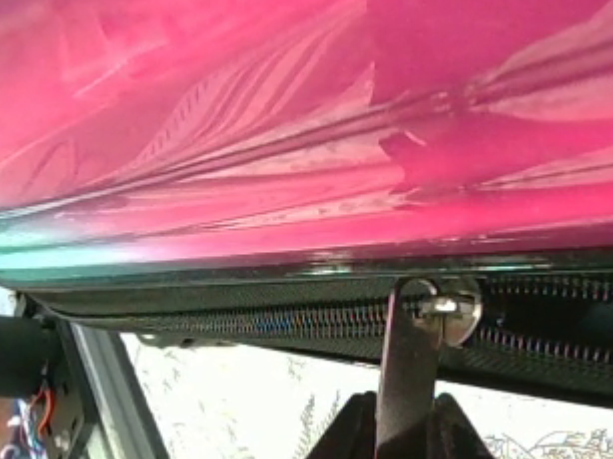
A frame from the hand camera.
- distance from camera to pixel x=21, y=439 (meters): 0.67
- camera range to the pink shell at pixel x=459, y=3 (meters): 0.08
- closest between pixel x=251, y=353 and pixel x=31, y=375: pixel x=251, y=353
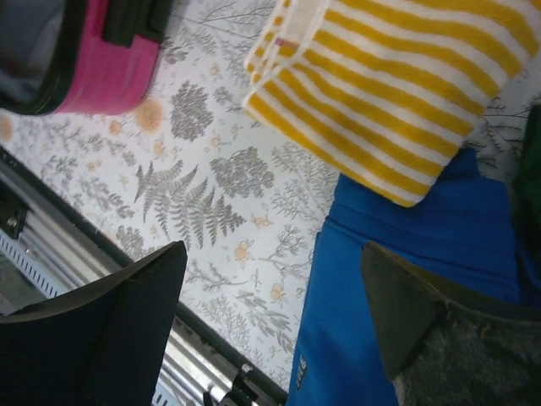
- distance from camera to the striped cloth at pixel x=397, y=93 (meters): 0.22
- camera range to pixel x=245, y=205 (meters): 0.35
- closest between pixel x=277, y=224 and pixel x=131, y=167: pixel x=277, y=224
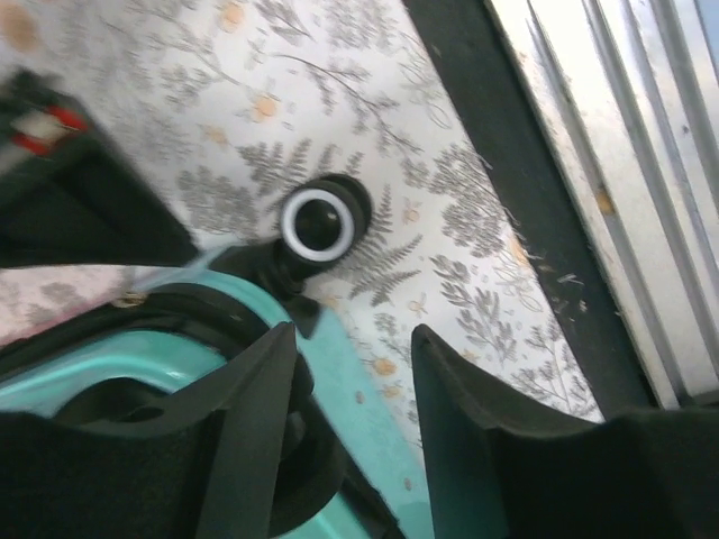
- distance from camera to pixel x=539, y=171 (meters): 0.29
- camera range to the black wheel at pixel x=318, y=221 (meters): 0.27
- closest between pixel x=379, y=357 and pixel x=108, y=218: pixel x=108, y=218
